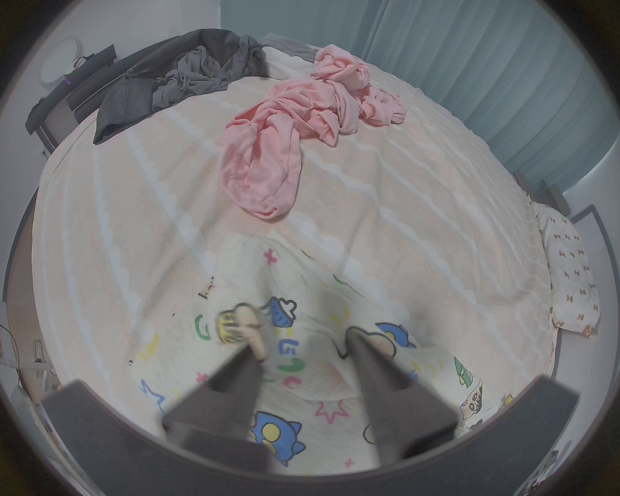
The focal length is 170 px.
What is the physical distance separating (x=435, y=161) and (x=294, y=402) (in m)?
0.38

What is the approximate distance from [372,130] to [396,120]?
106 mm

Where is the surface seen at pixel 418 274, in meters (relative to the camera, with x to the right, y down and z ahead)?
(0.103, 0.025, 0.142)

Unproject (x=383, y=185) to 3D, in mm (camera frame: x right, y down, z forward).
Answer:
(86, -74, 180)

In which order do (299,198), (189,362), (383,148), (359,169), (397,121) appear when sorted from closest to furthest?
(189,362) < (299,198) < (359,169) < (383,148) < (397,121)

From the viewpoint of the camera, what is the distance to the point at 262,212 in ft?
0.44

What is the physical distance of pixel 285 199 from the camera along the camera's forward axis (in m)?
0.15

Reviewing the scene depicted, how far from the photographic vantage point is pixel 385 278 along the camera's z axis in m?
0.13

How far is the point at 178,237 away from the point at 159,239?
0.02 m

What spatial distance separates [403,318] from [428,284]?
45 mm

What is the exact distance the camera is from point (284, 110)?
0.16 meters

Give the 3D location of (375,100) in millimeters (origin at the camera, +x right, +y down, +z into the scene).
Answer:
(114, -255, 219)

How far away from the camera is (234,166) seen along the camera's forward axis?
14.1cm

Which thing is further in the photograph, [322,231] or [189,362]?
[322,231]

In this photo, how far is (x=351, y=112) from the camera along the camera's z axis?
191 millimetres

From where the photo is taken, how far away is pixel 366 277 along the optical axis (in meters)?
0.13

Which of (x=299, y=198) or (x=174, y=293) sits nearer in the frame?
(x=174, y=293)

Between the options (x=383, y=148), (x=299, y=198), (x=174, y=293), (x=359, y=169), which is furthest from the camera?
(x=383, y=148)

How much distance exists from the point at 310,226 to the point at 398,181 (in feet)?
0.45

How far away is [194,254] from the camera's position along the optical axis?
119mm

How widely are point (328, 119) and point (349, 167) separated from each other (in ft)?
0.22

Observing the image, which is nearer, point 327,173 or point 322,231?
point 322,231

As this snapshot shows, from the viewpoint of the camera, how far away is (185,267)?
0.11m
